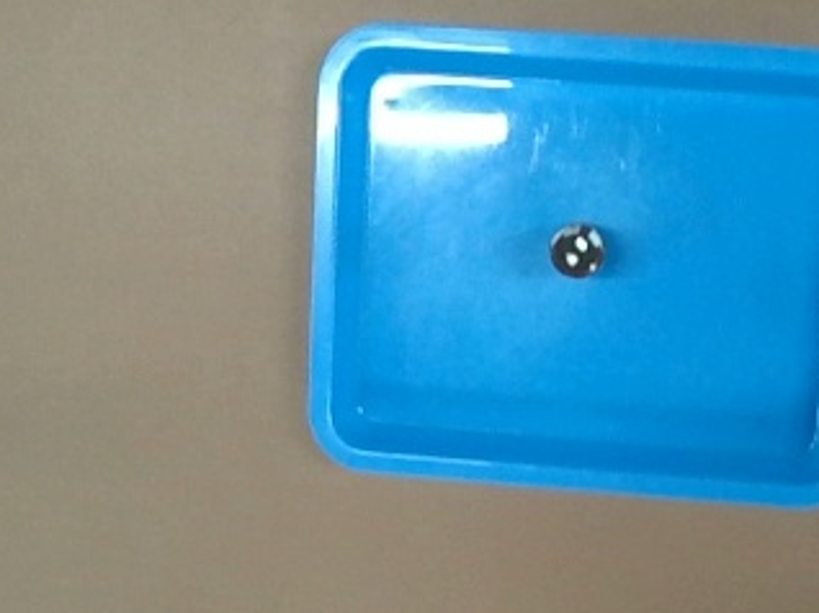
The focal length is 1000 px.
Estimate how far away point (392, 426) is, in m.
0.621
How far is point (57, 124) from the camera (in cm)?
61.1
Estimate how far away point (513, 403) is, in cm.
62.0
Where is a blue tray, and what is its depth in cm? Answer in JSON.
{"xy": [395, 395], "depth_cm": 62.4}
